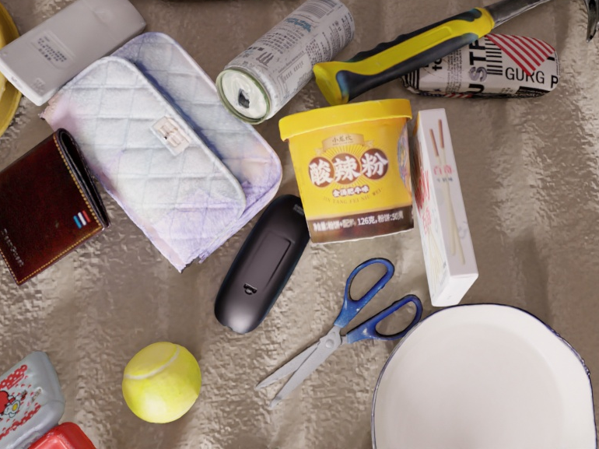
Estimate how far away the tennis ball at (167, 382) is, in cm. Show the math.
Edge pixels: (161, 341), (161, 423)
Actual size across the line of sight ≈ 6.9 cm
Apparent size = 423 - 341 = 82 px
Focal length ≈ 710 px
Depth = focal length · actual size / apparent size = 710 · 6.9 / 82 = 59.7 cm
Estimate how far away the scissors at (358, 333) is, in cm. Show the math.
Edge pixels: (270, 405), (415, 295)
Actual size across the line of sight ≈ 16.8 cm
Apparent size = √((415 - 270)² + (405 - 295)²) = 182 px
Depth = focal length · actual size / apparent size = 710 · 16.8 / 182 = 65.5 cm
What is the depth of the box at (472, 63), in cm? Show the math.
Edge pixels: (401, 78), (559, 77)
Actual size across the line of sight ≈ 15.5 cm
Apparent size = √((559 - 401)² + (78 - 77)²) = 158 px
Depth = focal length · actual size / apparent size = 710 · 15.5 / 158 = 69.7 cm
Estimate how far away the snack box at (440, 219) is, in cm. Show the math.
Edge pixels: (424, 110), (457, 304)
Actual size across the line of sight ≈ 17.4 cm
Apparent size = √((457 - 424)² + (304 - 110)²) = 197 px
Depth = focal length · actual size / apparent size = 710 · 17.4 / 197 = 62.7 cm
